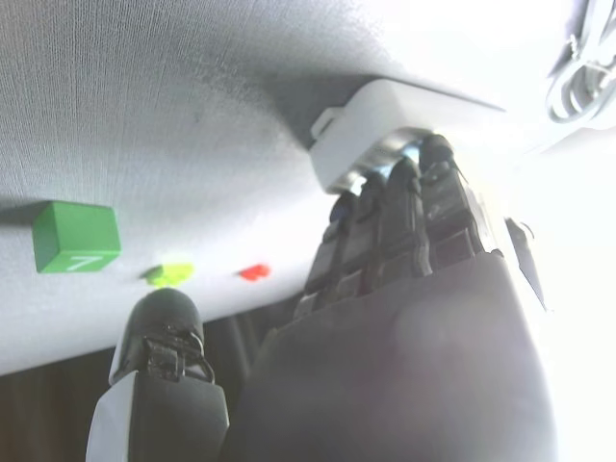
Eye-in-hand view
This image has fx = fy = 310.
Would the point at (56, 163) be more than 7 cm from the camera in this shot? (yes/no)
Yes
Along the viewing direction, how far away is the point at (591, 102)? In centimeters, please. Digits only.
23.2
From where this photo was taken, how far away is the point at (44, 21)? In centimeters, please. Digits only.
8.1
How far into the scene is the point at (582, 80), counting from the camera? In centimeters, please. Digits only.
22.4
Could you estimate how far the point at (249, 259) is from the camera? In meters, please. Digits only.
0.385
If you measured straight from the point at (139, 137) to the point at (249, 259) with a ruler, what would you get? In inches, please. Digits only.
10.3
